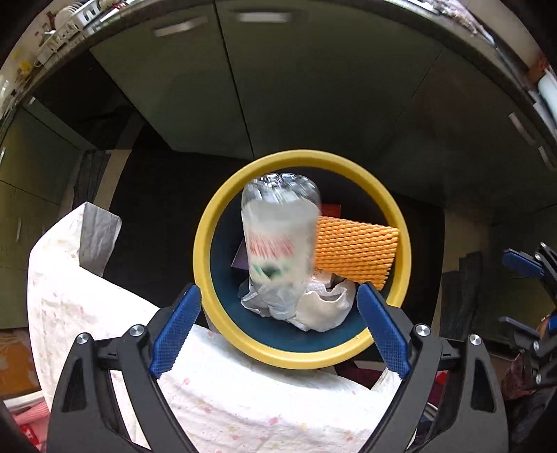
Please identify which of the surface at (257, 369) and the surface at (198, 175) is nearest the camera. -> The surface at (257, 369)
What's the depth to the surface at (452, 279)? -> About 799 mm
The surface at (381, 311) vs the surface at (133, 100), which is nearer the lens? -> The surface at (381, 311)
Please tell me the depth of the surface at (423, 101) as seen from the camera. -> About 297 mm
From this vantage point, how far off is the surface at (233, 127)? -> About 587 mm
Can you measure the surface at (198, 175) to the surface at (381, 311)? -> About 931 mm
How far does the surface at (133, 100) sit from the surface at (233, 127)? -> About 351 mm
